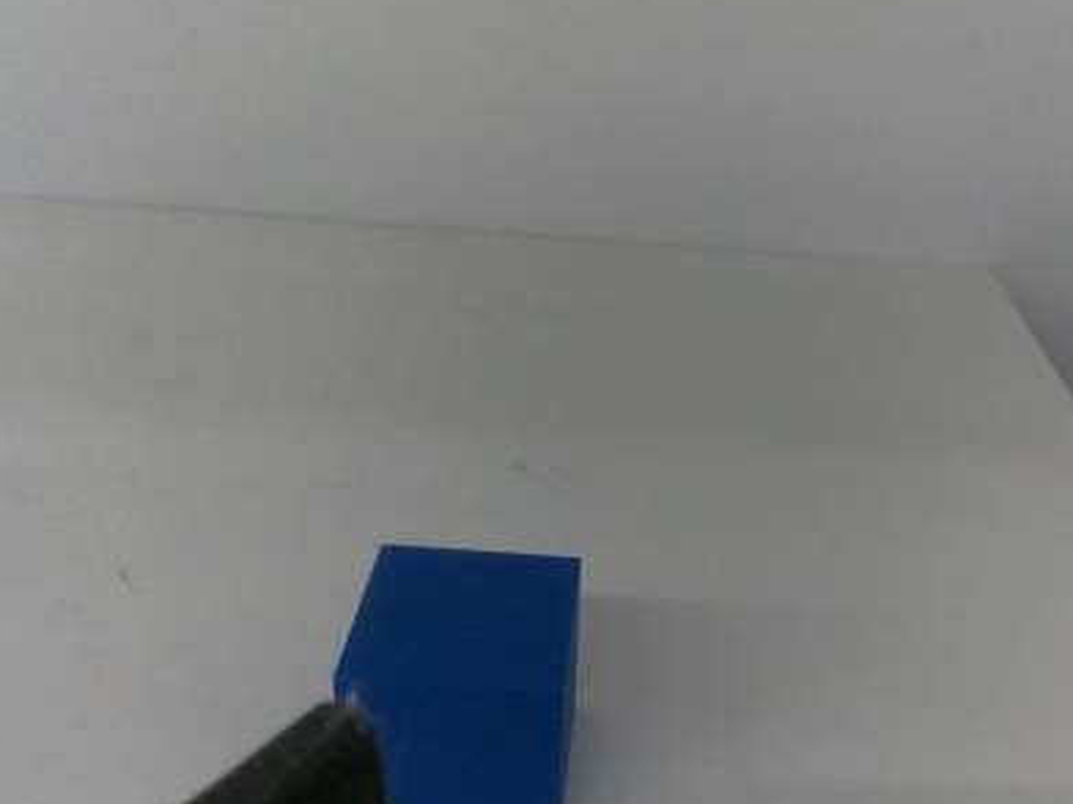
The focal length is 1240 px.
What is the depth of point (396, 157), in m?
0.63
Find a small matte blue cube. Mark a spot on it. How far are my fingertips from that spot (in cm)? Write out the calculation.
Where the fingertips would meet: at (761, 796), depth ≈ 11.9 cm
Small matte blue cube: at (456, 670), depth ≈ 27.2 cm
Forward = object depth - fingertip depth = 27.2 - 11.9 = 15.3 cm
Right of the fingertips ≈ -5.7 cm
Down from the fingertips ≈ 1.4 cm
Total distance = √(forward² + right² + down²) = √(15.3² + (-5.7)² + 1.4²) = 16.4 cm
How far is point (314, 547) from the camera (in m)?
0.40
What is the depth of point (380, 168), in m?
0.63
